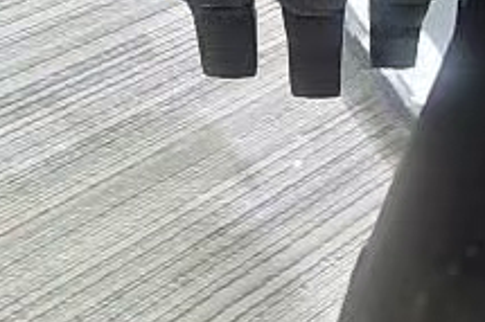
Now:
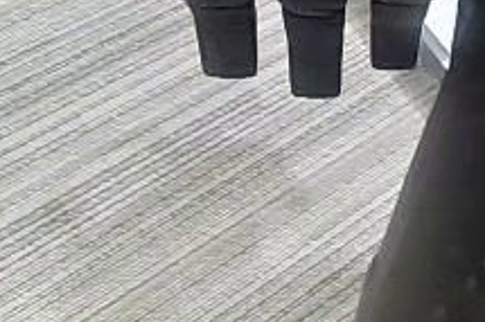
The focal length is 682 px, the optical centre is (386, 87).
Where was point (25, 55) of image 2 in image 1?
out of view
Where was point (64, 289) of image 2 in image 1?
out of view
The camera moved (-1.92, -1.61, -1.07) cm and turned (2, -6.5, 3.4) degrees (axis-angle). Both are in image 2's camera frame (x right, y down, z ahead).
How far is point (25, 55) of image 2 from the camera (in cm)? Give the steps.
In image 1: out of view, so can't triangulate
Depth ≈ 59.4 cm
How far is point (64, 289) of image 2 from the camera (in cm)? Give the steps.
In image 1: out of view, so can't triangulate
Depth ≈ 51.9 cm
